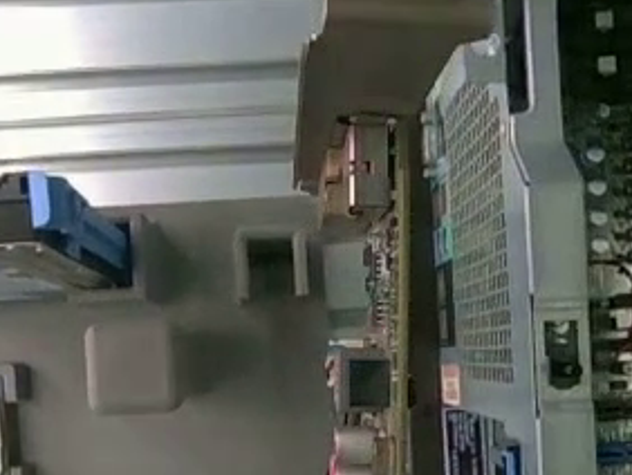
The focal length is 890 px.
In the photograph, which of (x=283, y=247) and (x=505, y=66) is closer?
(x=505, y=66)

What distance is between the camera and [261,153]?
17.13 inches

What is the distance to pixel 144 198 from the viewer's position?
43.1 centimetres

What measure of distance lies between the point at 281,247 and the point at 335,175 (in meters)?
0.24

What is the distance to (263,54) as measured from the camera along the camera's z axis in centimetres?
44.1

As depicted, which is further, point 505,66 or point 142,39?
point 142,39

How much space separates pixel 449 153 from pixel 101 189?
0.17 metres

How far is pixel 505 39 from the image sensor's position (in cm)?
28.4

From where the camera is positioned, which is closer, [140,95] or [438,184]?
[438,184]

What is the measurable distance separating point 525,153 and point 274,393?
19.2 centimetres

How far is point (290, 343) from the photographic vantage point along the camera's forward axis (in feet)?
1.38

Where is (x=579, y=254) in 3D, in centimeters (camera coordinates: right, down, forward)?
(7.7, 0.5, 25.9)

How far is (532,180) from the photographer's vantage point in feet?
0.86

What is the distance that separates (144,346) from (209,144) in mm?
177

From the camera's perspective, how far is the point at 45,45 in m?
0.44

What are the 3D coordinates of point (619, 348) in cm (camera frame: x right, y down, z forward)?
(13.9, 5.1, 40.2)

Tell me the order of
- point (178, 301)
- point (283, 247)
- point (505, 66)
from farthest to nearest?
point (178, 301) > point (283, 247) > point (505, 66)

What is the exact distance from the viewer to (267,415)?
1.361ft

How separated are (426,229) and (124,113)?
0.511 feet

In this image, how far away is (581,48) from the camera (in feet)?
1.38

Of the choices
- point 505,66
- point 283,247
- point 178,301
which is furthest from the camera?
point 178,301

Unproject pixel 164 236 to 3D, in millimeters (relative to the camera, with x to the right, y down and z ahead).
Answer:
(-72, 0, 425)

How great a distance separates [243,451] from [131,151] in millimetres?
154
